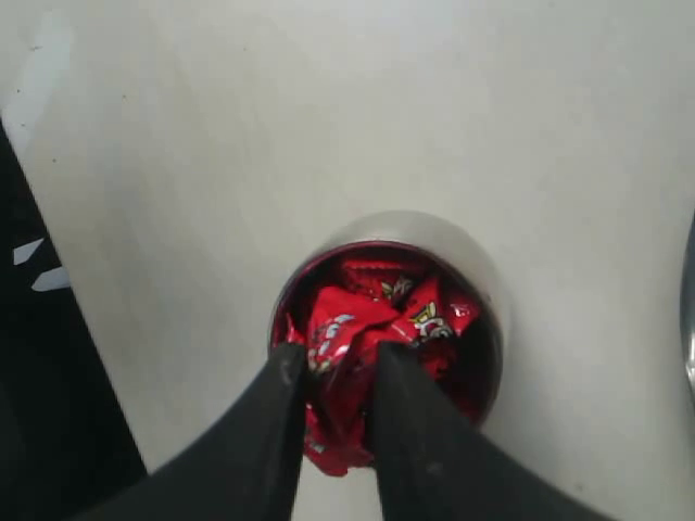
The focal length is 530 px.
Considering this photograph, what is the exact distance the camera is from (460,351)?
166mm

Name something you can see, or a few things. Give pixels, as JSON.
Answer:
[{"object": "cup", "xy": [491, 294]}]

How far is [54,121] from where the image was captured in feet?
0.849

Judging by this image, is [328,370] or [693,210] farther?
[693,210]

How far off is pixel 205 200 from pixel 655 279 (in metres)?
0.187

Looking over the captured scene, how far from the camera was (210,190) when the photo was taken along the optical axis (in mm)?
244

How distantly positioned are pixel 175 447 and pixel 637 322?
0.217m

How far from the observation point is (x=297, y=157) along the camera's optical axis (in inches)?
9.11

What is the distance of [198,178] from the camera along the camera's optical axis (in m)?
0.244

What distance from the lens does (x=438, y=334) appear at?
16.0cm

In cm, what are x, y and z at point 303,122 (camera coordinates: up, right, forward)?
(4.9, -1.8, 22.9)

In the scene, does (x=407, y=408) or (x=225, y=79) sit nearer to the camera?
(x=407, y=408)

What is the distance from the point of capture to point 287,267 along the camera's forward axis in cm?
23.9

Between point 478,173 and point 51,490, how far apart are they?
13.92 inches

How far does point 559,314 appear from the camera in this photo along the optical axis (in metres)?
0.212

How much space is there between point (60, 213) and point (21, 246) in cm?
9.6

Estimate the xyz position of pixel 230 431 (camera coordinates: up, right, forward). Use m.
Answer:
(-0.029, -0.017, 0.079)

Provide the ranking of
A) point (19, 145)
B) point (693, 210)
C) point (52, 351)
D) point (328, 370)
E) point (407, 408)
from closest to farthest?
point (407, 408)
point (328, 370)
point (693, 210)
point (19, 145)
point (52, 351)
